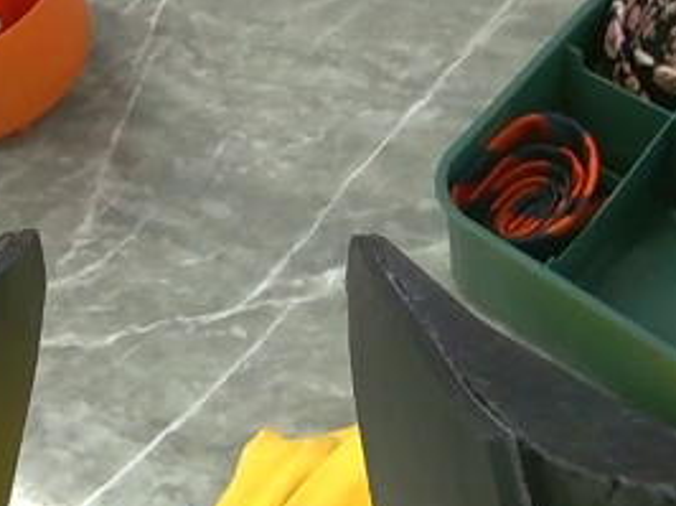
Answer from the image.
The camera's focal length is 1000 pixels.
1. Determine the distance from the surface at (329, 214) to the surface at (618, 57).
6.6 in
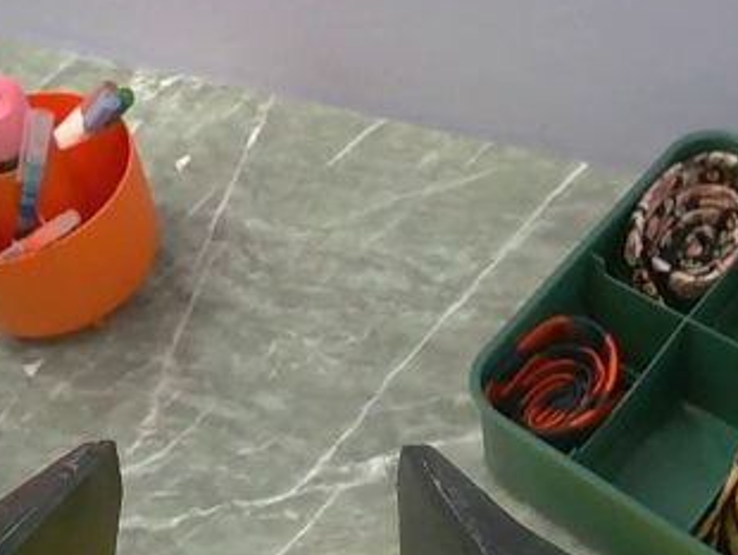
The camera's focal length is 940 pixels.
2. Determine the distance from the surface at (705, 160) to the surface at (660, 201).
1.4 in
